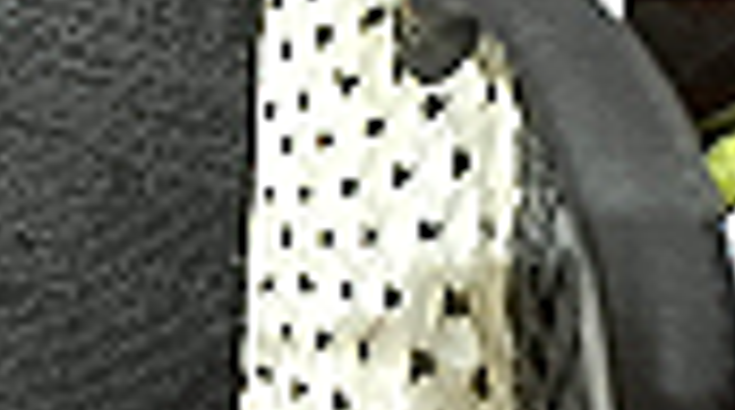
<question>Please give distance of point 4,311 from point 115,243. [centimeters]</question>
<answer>My estimate is 4 cm.</answer>
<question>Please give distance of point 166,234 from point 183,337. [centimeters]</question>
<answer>My estimate is 4 cm.</answer>
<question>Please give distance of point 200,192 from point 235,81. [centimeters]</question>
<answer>My estimate is 5 cm.</answer>
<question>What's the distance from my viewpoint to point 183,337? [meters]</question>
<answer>Estimated at 0.31 m.</answer>
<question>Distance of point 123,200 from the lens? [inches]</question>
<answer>Close to 12 in.</answer>
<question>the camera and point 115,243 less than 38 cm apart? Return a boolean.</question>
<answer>true</answer>
